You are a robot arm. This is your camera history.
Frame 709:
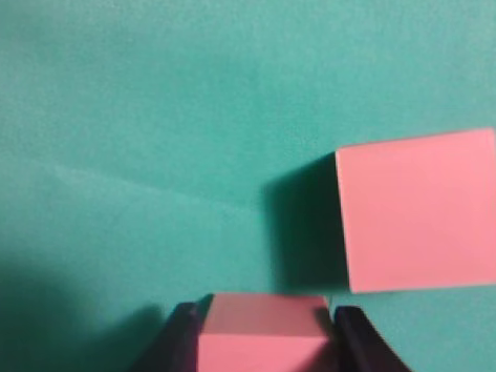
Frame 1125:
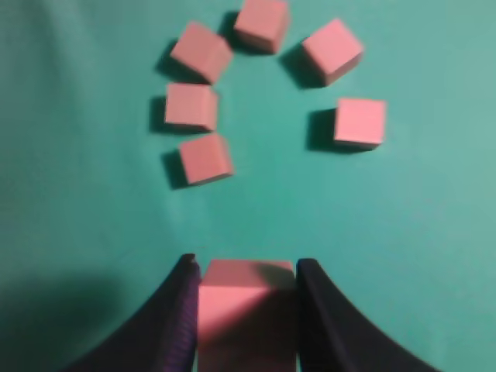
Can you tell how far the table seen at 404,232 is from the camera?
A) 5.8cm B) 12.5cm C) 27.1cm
C
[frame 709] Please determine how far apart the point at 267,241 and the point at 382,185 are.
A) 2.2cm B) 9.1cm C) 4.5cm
C
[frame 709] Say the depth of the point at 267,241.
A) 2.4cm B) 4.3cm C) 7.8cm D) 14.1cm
D
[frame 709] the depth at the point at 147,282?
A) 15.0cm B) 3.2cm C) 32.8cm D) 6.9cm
A
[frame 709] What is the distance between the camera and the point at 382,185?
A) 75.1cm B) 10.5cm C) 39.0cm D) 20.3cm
B
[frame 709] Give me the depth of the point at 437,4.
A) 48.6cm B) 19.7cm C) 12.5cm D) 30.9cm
C
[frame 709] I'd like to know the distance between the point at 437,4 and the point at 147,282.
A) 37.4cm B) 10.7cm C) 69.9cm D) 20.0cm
B
